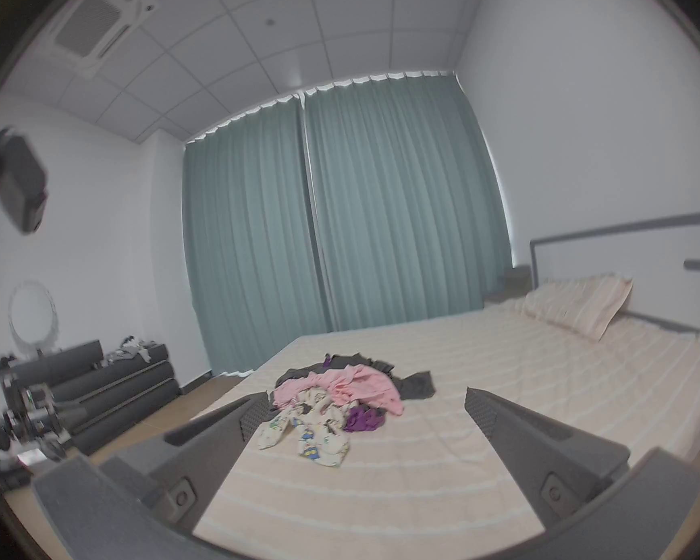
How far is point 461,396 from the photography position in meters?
0.498

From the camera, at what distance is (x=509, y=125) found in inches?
45.51

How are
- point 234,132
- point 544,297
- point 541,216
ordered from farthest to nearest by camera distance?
point 234,132 → point 541,216 → point 544,297

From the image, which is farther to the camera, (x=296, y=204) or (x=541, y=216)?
(x=296, y=204)

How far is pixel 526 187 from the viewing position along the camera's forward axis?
119.7 centimetres

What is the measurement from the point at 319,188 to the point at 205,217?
1315 mm

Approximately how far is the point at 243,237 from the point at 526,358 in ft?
7.469

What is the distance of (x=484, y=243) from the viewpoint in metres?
1.655

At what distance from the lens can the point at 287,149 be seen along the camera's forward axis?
1.824 metres

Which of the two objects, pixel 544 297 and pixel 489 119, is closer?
pixel 544 297

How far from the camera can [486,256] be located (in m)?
1.664

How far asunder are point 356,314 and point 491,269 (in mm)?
1312

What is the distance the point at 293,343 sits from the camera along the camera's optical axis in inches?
58.91

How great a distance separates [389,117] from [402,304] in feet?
5.833

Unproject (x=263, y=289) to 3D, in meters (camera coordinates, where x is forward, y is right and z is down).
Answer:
(1.927, -0.833, 0.085)

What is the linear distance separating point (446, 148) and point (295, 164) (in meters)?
1.412

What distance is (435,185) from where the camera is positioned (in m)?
1.664

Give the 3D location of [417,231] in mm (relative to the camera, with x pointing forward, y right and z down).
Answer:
(1703, 569, -418)

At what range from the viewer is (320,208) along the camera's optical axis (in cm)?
179.2

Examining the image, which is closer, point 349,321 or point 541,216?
point 541,216

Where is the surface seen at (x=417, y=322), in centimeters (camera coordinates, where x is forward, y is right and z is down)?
(142.3, 48.4, 30.2)

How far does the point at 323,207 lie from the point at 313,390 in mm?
1545

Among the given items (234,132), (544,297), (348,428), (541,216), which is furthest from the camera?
(234,132)
